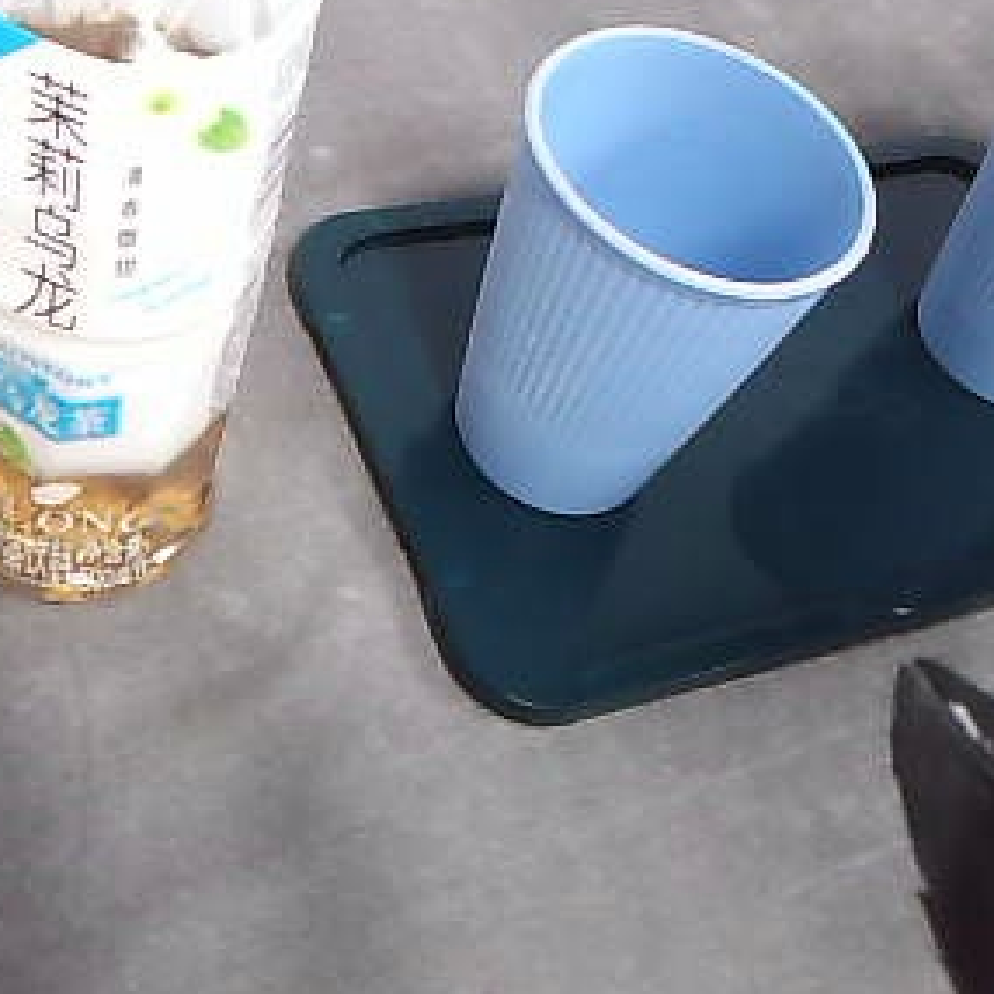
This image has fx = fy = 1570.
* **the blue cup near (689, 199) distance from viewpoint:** 40 cm
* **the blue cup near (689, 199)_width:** 7 cm
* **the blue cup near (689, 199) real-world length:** 12 cm
